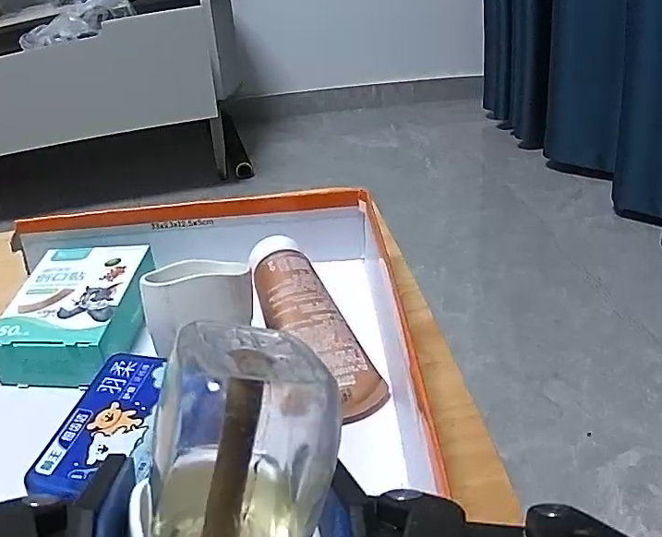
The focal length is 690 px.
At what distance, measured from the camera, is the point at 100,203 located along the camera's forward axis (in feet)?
4.882

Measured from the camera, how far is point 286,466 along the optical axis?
10.4 cm

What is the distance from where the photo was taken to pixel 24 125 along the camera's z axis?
4.247 feet

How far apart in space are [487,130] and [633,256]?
0.668 meters

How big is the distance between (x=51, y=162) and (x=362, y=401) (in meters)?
1.611

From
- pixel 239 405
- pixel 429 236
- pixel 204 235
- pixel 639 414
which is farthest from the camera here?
pixel 429 236

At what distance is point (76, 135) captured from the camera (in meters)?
1.330

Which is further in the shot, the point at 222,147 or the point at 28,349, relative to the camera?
the point at 222,147

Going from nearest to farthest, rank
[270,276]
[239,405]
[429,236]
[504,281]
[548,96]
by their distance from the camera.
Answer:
1. [239,405]
2. [270,276]
3. [504,281]
4. [429,236]
5. [548,96]

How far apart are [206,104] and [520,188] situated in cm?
69.5

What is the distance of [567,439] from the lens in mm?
838

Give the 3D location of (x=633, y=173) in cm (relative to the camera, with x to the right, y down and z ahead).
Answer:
(61.9, -19.6, 129.7)

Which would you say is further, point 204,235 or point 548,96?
point 548,96

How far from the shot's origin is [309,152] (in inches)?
66.08

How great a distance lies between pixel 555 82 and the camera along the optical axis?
1.469m

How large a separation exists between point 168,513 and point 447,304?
3.391 ft

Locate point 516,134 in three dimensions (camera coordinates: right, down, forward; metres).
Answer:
(0.486, -0.345, 1.721)

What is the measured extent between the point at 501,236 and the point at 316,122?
73.7cm

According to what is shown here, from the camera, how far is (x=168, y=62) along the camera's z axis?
1.307 meters

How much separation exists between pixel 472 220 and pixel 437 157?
326 millimetres

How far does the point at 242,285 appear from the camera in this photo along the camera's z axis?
1.082 feet

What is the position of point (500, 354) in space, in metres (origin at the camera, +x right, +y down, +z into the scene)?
(0.253, 0.124, 0.995)

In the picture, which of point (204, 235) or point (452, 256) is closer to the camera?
point (204, 235)
